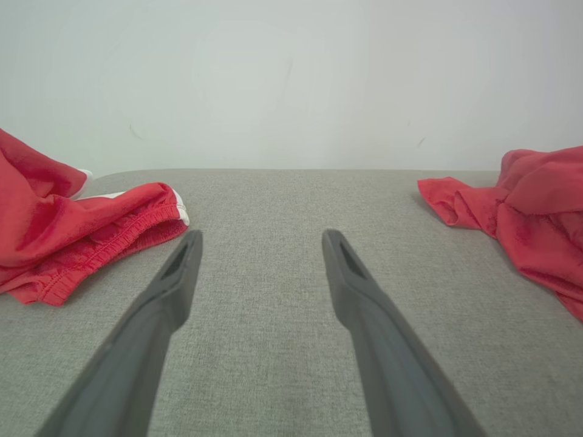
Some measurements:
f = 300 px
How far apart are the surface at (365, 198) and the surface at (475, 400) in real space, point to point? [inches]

About 9 inches, straight-line.

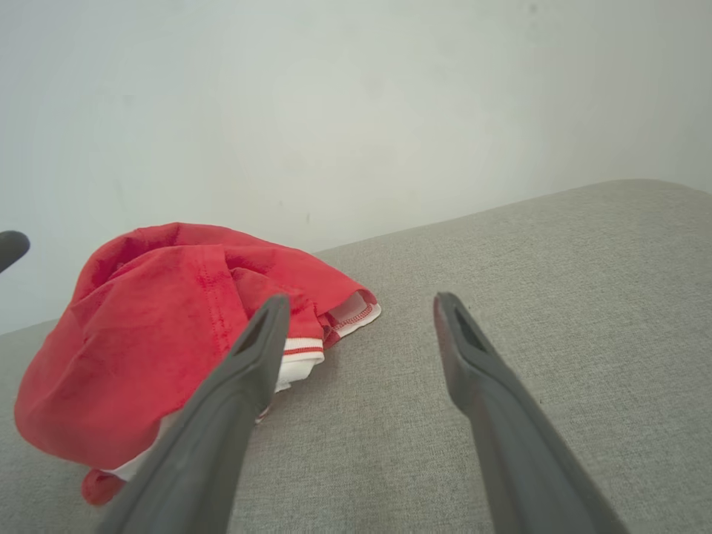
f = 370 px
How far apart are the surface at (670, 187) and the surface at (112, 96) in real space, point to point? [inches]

About 29 inches, straight-line.

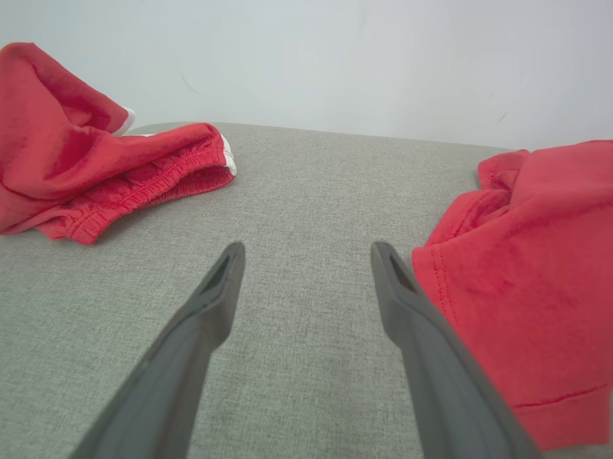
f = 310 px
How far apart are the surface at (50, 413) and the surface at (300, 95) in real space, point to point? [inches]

About 22 inches, straight-line.

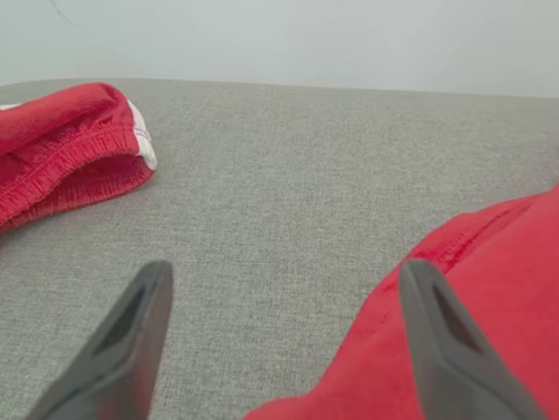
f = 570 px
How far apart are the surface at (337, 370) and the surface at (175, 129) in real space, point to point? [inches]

About 10 inches, straight-line.

